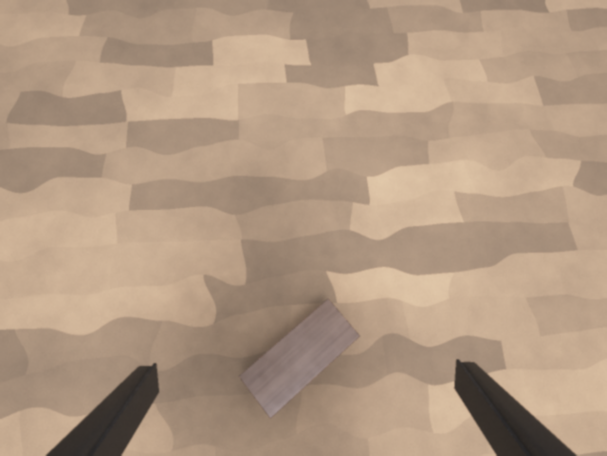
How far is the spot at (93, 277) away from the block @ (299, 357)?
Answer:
Roughly 7.1 inches
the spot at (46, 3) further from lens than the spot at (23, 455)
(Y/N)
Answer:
Y
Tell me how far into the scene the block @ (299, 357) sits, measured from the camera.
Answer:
Roughly 10.7 inches
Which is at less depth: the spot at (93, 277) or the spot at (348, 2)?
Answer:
The spot at (93, 277)
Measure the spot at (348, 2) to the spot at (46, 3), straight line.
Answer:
Roughly 12.1 inches
